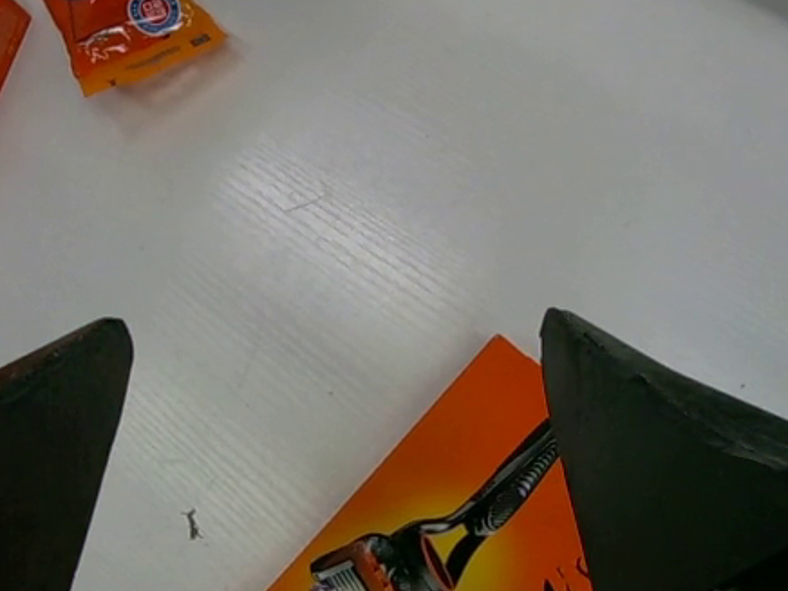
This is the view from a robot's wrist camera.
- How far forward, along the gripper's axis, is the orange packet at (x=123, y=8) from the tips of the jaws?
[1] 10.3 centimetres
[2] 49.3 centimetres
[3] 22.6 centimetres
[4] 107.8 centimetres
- 3
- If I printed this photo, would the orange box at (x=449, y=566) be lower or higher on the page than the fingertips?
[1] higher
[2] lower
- 2
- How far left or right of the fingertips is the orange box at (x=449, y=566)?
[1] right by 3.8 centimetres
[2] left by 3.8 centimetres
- 1
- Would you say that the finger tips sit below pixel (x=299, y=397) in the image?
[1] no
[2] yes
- 1
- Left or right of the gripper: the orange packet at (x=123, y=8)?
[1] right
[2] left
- 2
